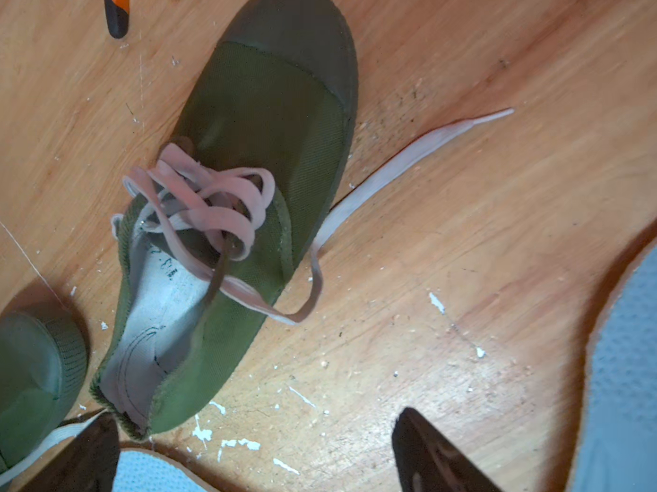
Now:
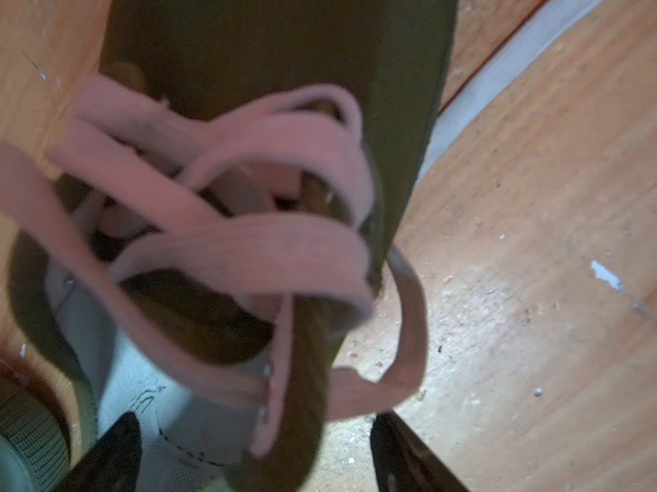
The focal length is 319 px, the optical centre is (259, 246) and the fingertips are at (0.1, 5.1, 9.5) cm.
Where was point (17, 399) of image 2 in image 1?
[65, 320]
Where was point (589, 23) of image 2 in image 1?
[433, 158]
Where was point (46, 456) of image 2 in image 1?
[75, 362]
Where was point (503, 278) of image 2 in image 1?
[380, 294]
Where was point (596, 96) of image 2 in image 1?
[435, 197]
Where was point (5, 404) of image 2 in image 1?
[57, 321]
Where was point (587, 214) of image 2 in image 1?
[428, 263]
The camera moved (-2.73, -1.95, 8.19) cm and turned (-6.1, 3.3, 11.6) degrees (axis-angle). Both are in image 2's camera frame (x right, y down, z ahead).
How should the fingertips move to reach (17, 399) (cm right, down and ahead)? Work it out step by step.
Same point in image 1: (65, 320)
Lens distortion: small
With the camera's turn undone = (65, 320) rotated by (6.1, -3.3, -11.6) degrees = (60, 327)
Parallax in y = 327 - 399 = -72 px
Pixels from centre = 327 - 246 = 81 px
Depth = (focal length * move down - pixels from centre * move ahead) / parallax = (319 * (-1.95) - 81 * 8.19) / (-72) = (-622.05 - 663.39) / (-72) = -1285.44 / (-72) = 17.9 cm
Right of the camera ≈ -13.6 cm
Down from the camera ≈ 8.0 cm
Offset = (right, down, depth) - fingertips = (-13.6, 8.0, 17.9) - (0.1, 5.1, 9.5) = (-13.7, 2.9, 8.4) cm
Between the fingers? no
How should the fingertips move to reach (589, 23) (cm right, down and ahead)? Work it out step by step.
Same point in image 1: (433, 158)
Lens distortion: small
With the camera's turn undone = (433, 158) rotated by (6.1, -3.3, -11.6) degrees = (392, 91)
Parallax in x = 392 - 589 = -197 px
Pixels from centre = 392 - 259 = 133 px
Depth = (focal length * move right - pixels from centre * move ahead) / parallax = (319 * (-2.73) - 133 * 8.19) / (-197) = (-870.87 - 1089.27) / (-197) = -1960.14 / (-197) = 9.9 cm
Right of the camera ≈ 10.3 cm
Down from the camera ≈ -6.5 cm
Offset = (right, down, depth) - fingertips = (10.3, -6.5, 9.9) - (0.1, 5.1, 9.5) = (10.2, -11.6, 0.4) cm
Between the fingers? no
